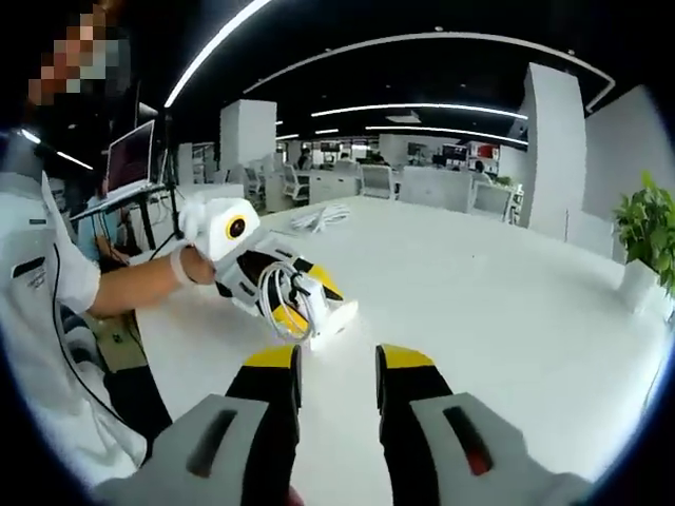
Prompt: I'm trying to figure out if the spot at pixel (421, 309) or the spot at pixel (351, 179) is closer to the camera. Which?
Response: Should be the spot at pixel (421, 309).

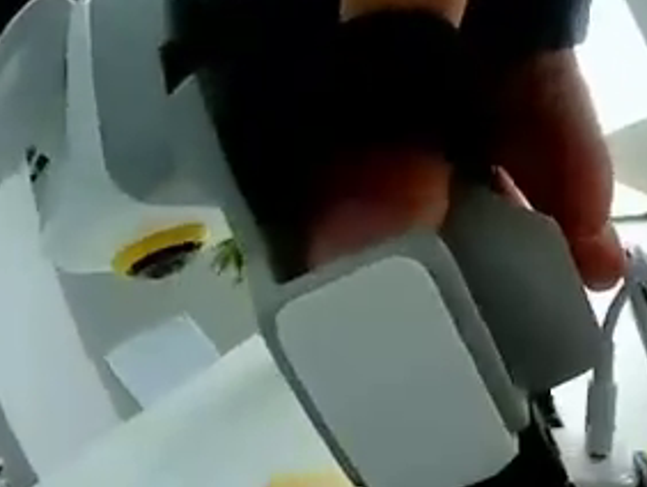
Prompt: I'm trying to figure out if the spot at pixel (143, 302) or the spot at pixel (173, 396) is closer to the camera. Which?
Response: Should be the spot at pixel (173, 396).

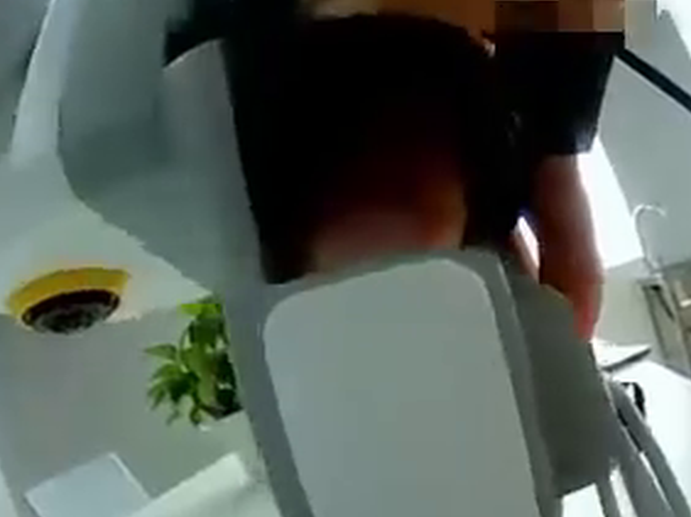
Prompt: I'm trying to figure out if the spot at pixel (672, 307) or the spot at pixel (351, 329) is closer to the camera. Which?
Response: Should be the spot at pixel (351, 329).

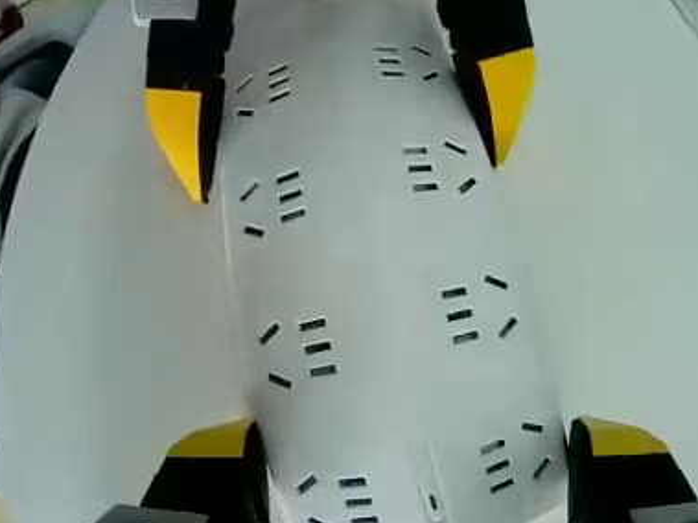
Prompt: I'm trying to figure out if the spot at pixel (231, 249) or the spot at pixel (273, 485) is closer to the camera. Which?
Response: Should be the spot at pixel (273, 485).

